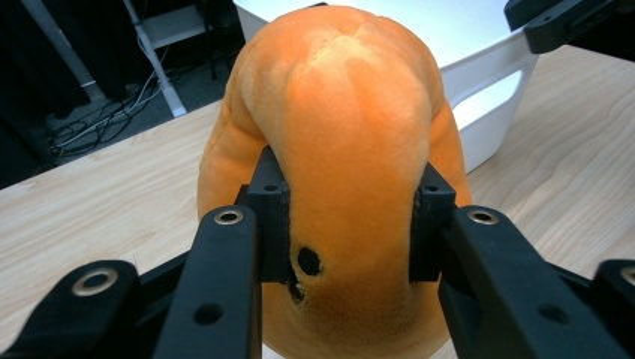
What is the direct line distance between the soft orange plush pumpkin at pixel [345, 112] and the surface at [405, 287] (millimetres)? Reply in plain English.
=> About 49 millimetres, straight-line.
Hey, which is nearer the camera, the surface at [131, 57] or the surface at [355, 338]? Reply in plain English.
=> Pretty sure it's the surface at [355, 338].
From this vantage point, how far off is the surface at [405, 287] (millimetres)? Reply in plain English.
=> Approximately 87 millimetres.
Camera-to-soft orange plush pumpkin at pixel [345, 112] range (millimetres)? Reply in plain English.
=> Depth: 75 millimetres.
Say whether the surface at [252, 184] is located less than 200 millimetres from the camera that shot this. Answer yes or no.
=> yes
